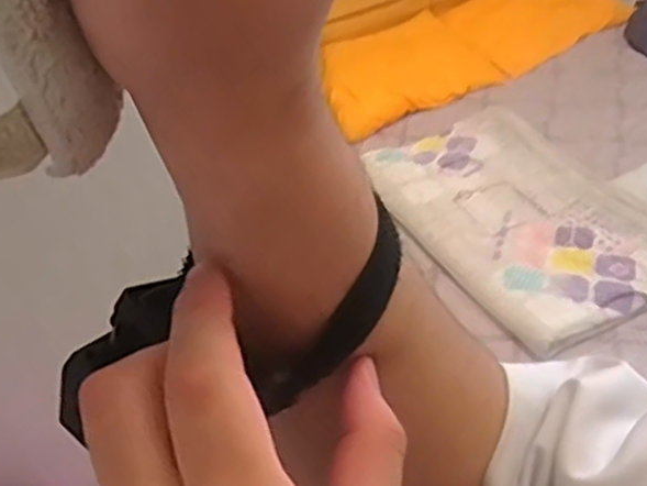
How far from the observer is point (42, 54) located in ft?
0.587

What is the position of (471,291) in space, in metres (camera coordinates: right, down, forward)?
(0.308, 0.102, 1.601)

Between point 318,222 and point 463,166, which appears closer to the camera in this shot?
point 318,222

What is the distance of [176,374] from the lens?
8.20 inches

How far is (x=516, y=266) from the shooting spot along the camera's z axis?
1621 millimetres

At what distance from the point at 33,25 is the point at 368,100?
6.681 ft

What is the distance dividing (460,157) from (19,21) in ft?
6.090

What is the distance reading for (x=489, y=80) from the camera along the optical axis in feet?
7.731

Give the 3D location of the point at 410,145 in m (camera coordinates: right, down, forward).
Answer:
(0.231, -0.259, 2.059)

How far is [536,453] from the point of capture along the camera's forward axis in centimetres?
31.5

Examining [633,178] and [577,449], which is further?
[633,178]

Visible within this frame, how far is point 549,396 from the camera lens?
1.114 ft

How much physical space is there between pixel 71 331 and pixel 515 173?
4.524 ft

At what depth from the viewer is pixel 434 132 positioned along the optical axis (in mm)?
2117

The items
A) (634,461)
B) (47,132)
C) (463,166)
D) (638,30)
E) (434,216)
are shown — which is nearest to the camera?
(47,132)

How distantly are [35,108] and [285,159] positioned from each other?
64 millimetres

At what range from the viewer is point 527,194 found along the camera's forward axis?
183.7 cm

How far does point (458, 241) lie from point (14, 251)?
1213 millimetres

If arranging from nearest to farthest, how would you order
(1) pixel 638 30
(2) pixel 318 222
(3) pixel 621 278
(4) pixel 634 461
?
(2) pixel 318 222, (4) pixel 634 461, (3) pixel 621 278, (1) pixel 638 30

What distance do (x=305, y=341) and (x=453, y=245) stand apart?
1479 millimetres

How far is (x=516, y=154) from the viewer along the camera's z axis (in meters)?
2.003

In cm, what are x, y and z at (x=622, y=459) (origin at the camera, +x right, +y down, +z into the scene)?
(12.0, 8.7, 30.7)

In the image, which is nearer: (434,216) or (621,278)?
(621,278)
